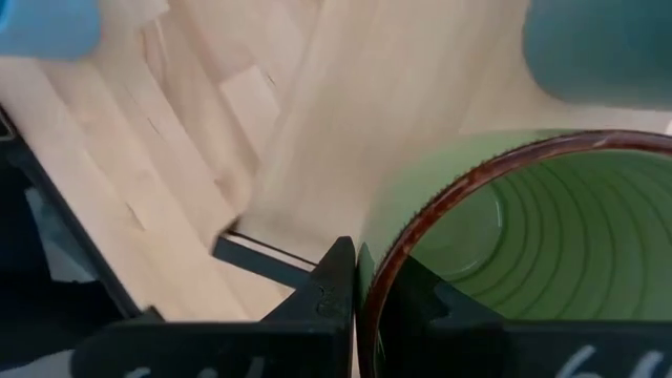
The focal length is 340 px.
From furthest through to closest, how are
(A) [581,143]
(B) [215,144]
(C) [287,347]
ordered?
(B) [215,144]
(A) [581,143]
(C) [287,347]

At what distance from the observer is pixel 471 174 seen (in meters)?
0.069

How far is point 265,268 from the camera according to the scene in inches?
6.50

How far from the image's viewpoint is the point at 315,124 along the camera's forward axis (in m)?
0.182

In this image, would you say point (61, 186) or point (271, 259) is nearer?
point (271, 259)

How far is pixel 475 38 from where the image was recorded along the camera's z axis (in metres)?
0.173

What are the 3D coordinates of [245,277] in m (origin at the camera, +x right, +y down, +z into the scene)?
(-0.091, 0.090, 0.351)

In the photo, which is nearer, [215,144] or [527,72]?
[527,72]

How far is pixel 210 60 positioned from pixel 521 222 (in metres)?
0.291

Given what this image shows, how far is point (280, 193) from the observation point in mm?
189

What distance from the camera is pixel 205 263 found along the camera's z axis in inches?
13.77

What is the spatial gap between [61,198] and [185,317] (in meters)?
0.175

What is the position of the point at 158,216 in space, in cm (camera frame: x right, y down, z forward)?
(-17.8, 2.6, 34.3)

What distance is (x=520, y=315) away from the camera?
0.443 feet

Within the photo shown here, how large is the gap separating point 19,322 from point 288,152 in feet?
1.316

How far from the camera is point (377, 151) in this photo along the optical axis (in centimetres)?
18.4

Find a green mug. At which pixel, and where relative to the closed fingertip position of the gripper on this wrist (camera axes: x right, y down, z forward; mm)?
(504,231), offset (70, 1, 50)

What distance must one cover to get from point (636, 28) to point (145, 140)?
35.8 cm
